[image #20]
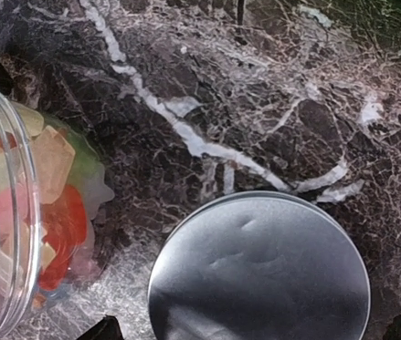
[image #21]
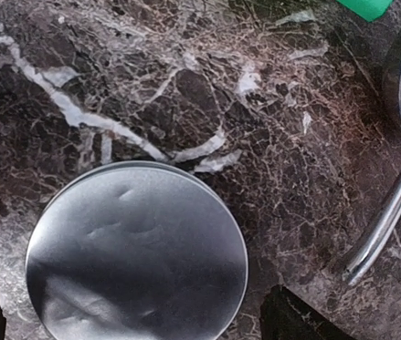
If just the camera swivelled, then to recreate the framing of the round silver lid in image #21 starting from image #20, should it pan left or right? Right
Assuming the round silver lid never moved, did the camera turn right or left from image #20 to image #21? Right
